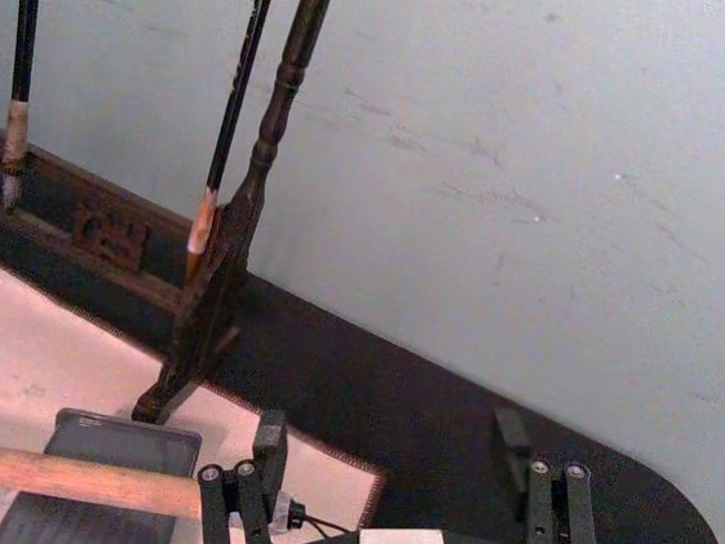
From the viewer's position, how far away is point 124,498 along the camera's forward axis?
18.3 centimetres

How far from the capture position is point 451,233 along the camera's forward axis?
1.370 feet

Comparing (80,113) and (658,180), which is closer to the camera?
(658,180)

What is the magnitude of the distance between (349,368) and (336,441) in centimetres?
7.8

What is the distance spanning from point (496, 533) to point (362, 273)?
0.747 ft

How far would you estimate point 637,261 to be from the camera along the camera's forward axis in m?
0.385

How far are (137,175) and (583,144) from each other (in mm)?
395

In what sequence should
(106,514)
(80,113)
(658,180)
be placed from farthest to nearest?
(80,113) → (658,180) → (106,514)

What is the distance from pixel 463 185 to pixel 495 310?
0.361 ft

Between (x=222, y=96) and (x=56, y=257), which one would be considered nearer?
(x=56, y=257)

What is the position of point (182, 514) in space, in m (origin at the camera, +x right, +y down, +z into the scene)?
(-0.066, 0.090, 0.188)

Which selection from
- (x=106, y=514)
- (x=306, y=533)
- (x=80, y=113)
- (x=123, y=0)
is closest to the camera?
(x=106, y=514)

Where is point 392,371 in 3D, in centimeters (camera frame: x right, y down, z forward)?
(2.5, 8.2, 42.3)

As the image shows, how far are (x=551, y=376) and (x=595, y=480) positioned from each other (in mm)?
86

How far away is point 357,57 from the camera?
1.279 feet

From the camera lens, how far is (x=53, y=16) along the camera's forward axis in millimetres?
451

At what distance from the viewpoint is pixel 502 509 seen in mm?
333

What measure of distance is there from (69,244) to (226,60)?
0.668 feet

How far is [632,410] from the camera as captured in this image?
0.427 m

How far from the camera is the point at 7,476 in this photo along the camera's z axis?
0.184 m

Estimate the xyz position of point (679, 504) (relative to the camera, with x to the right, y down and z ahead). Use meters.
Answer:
(0.249, 0.183, 0.397)

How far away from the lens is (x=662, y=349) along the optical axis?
40.2cm

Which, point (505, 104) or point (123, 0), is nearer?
point (505, 104)
